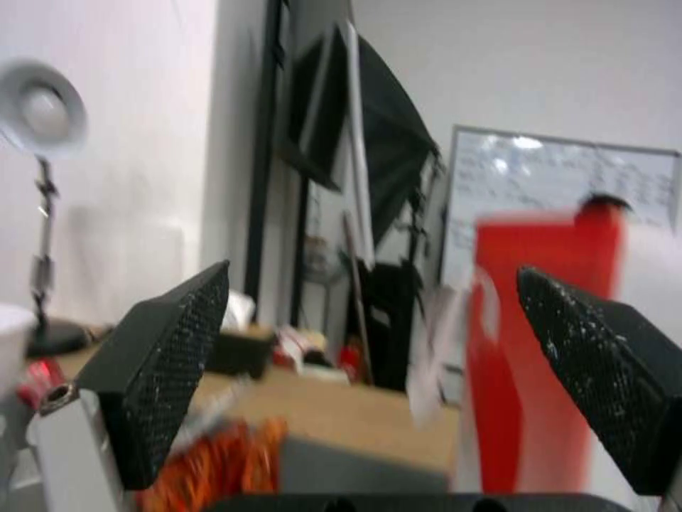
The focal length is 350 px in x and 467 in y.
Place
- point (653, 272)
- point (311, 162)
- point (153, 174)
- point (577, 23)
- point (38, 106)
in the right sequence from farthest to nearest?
point (577, 23) > point (311, 162) > point (153, 174) > point (38, 106) > point (653, 272)

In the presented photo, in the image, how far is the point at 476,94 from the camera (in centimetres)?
252.2

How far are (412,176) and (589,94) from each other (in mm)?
1833

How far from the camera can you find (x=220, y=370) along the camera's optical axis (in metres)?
0.750

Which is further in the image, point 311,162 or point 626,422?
point 311,162

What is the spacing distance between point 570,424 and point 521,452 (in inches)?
1.85

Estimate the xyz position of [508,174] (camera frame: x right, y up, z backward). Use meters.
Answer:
(1.174, 0.442, -2.426)

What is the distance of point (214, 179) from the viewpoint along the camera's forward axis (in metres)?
0.880

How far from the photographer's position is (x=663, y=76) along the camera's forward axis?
228.6 cm

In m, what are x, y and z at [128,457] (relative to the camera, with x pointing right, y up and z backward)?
(-0.044, -0.031, -0.071)

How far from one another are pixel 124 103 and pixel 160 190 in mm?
187

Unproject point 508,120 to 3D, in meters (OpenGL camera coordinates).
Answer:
(1.204, 0.747, -2.485)

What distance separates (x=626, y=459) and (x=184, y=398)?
0.107 metres

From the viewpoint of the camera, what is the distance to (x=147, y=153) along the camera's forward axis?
0.857 metres

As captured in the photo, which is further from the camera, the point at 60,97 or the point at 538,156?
the point at 538,156

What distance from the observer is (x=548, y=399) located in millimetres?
184

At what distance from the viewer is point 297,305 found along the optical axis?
4.915ft

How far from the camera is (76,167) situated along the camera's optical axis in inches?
34.79

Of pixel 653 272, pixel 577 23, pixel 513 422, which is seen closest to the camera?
pixel 653 272

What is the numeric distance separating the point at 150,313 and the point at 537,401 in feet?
0.644

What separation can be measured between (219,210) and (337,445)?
1.865 feet

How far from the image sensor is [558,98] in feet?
7.918

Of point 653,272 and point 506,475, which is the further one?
point 506,475
